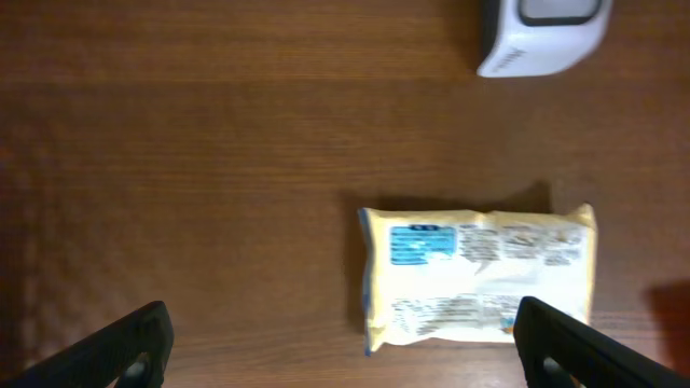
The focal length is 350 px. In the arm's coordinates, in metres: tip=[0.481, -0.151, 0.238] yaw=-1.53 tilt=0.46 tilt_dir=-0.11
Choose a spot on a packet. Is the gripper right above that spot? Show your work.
Packet: pixel (458, 262)
Spot straight below the gripper: (326, 229)
Gap right in the picture ≈ 0.121 m
Gap up in the picture ≈ -0.028 m
Picture right, in the arm's axes = (cos(yaw), sin(yaw)) = (cos(-1.53), sin(-1.53)) = (0.041, -0.999)
Picture up, in the arm's axes = (-sin(yaw), cos(yaw)) = (0.999, 0.041)
Move = gap right × picture right + gap up × picture up = 0.121 × (0.041, -0.999) + (-0.028) × (0.999, 0.041) = (-0.023, -0.122) m
Target = tip + move = (0.481, -0.151) + (-0.023, -0.122) = (0.458, -0.273) m
Length of the move = √((-0.023)² + (-0.122)²) = 0.124 m
Lined up (within 0.02 m)? 0.124 ≥ 0.02, so no
